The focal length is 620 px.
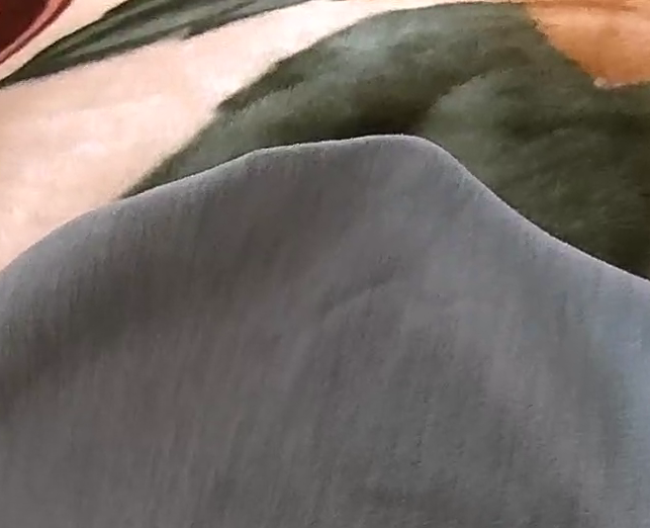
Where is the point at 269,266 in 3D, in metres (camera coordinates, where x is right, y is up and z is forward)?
(-0.013, 0.000, 0.149)

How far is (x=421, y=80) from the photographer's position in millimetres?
219

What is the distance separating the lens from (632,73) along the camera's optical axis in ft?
0.67

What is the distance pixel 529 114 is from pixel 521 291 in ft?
0.28

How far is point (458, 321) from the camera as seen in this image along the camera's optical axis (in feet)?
0.43

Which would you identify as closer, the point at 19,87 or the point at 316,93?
the point at 316,93

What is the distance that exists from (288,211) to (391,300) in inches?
1.38

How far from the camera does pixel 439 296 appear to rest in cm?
13.7

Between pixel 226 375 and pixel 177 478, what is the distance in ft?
0.09

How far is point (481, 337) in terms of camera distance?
0.425ft

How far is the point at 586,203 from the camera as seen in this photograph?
0.16 m

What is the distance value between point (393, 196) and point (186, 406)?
2.74 inches

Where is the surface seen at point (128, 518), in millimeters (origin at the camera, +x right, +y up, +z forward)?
(-45, -56, 128)

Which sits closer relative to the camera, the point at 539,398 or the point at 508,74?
the point at 539,398

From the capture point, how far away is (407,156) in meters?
0.16

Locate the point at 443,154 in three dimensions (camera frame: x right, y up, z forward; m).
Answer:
(0.030, 0.029, 0.157)

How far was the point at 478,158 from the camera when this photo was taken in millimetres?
184

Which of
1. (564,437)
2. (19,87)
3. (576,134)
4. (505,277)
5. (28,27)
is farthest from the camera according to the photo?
(28,27)

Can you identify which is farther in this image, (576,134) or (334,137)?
(334,137)

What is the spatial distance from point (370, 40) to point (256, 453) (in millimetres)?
183

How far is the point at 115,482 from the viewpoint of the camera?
0.438 feet

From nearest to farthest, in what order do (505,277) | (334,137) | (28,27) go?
(505,277)
(334,137)
(28,27)

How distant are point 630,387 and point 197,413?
94 millimetres
